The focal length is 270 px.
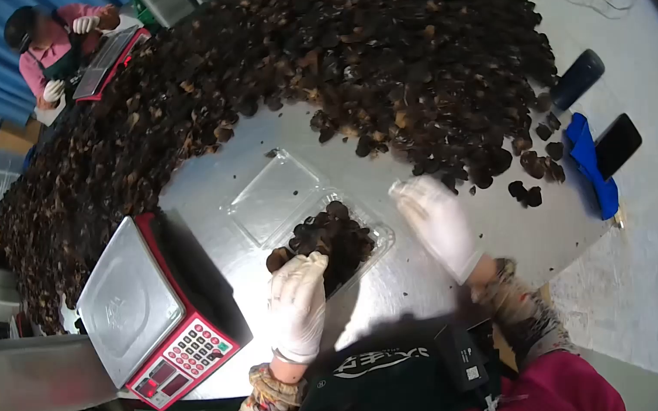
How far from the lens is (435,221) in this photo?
0.974 ft

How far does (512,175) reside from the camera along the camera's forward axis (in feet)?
1.311

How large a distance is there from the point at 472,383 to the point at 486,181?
1.110ft

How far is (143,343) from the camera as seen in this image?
1.052ft

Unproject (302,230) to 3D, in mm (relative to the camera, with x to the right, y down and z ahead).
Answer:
(-41, 38, 404)

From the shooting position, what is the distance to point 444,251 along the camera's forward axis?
298 millimetres

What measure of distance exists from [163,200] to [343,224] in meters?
0.395

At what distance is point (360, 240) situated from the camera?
387mm

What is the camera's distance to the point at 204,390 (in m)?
0.394

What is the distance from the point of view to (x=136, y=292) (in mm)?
343

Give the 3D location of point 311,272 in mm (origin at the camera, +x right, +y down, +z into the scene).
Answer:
(-20, 74, 287)

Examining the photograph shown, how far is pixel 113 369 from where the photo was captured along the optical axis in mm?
318

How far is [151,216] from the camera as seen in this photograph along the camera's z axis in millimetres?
455

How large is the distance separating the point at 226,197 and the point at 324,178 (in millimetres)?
187

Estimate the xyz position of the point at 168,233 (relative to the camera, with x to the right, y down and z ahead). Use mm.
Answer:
(-332, 55, 476)

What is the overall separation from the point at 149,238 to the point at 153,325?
0.157 m

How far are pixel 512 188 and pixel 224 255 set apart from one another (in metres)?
0.540
